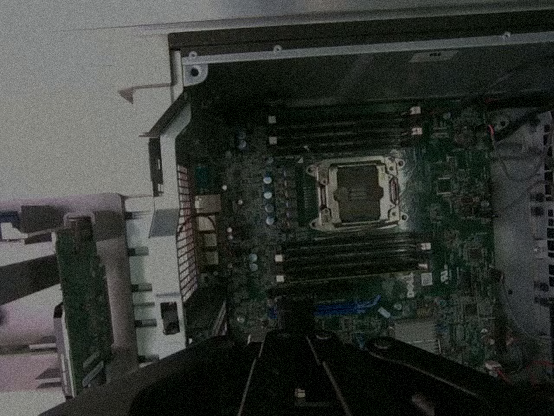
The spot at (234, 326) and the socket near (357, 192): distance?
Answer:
approximately 189 millimeters
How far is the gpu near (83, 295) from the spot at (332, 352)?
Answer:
approximately 288 millimeters
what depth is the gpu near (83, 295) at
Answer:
approximately 310 millimeters
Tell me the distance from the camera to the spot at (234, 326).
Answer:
approximately 356 millimeters
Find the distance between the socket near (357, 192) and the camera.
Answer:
approximately 350 millimeters
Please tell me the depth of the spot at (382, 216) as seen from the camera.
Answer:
approximately 350 millimeters
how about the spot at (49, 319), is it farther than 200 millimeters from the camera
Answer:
yes
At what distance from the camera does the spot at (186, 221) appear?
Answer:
approximately 286 millimeters
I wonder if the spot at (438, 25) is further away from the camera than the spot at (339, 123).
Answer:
no
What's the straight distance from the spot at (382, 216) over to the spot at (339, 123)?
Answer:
approximately 104 millimeters
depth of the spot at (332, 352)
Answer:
approximately 100 millimeters
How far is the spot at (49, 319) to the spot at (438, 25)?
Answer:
approximately 442 millimeters
